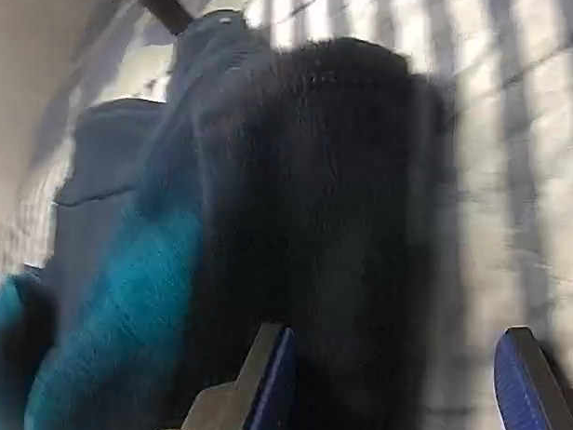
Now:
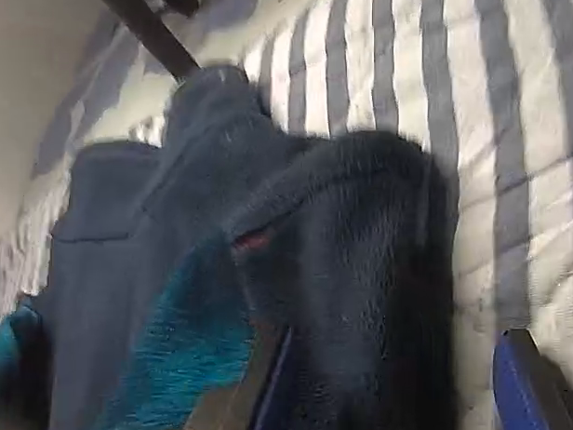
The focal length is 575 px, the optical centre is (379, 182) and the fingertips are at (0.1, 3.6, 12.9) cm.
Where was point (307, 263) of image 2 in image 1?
[294, 163]
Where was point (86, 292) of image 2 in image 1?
[90, 252]
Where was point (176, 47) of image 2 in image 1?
[176, 9]
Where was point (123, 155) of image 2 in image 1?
[126, 113]
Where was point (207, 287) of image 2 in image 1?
[197, 201]
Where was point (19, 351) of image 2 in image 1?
[24, 307]
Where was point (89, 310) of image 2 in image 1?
[93, 268]
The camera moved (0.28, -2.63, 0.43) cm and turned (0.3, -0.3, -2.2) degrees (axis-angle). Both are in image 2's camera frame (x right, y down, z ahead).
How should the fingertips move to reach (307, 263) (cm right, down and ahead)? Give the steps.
Match in image 1: (294, 163)
Lens distortion: small
With the camera's turn undone = (294, 163) rotated by (-0.3, 0.3, 2.2) degrees = (298, 163)
Shift in y = 163 - 263 = -100 px
Pixels from centre = 163 - 182 = -19 px
Depth = (focal length · move down - pixels from centre · move ahead) / shift = (575 · (-2.63) - (-19) · 0.43) / (-100) = (-1512.25 - (-8.17)) / (-100) = -1504.08 / (-100) = 15.0 cm
Right of the camera = (x - centre x) · depth / focal length = (307 - 379) · 15.0 / 575 = -1.9 cm
Down from the camera = (y - centre y) · depth / focal length = (263 - 182) · 15.0 / 575 = 2.1 cm
Offset = (right, down, depth) - fingertips = (-1.9, 2.1, 15.0) - (0.1, 3.6, 12.9) = (-2.0, -1.5, 2.1) cm
Between the fingers? no
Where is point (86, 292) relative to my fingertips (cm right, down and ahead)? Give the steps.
Match in image 1: (90, 252)
Lens distortion: too large to triangulate
Estimated depth ≈ 24.0 cm
Right of the camera ≈ -13.7 cm
Down from the camera ≈ 5.1 cm
Offset = (right, down, depth) - fingertips = (-13.7, 5.1, 24.0) - (0.1, 3.6, 12.9) = (-13.8, 1.5, 11.1) cm
Between the fingers? no
